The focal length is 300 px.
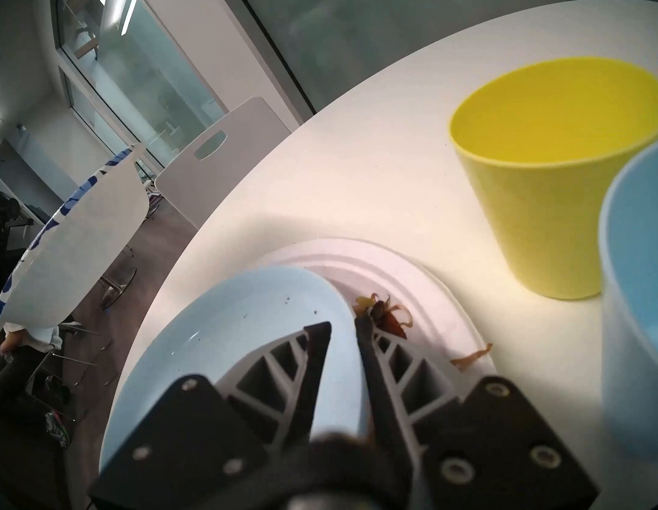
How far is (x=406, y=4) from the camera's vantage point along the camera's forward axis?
0.620 metres

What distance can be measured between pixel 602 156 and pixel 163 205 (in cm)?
515.3

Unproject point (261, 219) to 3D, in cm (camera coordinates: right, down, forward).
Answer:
(-8.2, -4.2, 35.4)

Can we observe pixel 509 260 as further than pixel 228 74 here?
No

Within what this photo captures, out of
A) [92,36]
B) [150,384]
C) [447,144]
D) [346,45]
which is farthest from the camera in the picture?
[92,36]

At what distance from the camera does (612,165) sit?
60 millimetres

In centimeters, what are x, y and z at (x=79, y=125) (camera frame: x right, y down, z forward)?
(-397.1, -201.8, 403.1)

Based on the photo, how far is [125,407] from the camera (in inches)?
7.62

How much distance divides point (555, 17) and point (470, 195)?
0.414 m

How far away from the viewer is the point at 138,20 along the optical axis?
4.353 ft

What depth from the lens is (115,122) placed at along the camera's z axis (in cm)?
325.2

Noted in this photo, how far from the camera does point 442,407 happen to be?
0.070m

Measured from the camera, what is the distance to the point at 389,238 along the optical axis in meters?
0.213

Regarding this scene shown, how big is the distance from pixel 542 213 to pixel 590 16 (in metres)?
0.481

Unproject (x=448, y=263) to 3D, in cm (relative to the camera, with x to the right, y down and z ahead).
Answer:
(7.1, 0.5, 17.0)

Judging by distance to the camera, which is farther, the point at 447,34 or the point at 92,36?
the point at 92,36

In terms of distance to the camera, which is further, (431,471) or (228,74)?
(228,74)

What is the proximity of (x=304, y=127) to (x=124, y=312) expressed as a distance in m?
2.864

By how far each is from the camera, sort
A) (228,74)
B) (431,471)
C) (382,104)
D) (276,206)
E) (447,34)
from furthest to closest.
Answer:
(228,74)
(447,34)
(382,104)
(276,206)
(431,471)

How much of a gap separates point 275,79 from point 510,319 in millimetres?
1124

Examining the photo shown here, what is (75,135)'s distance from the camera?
403.8cm

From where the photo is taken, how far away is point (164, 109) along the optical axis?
2.220 meters

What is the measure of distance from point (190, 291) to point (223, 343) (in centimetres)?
14.3
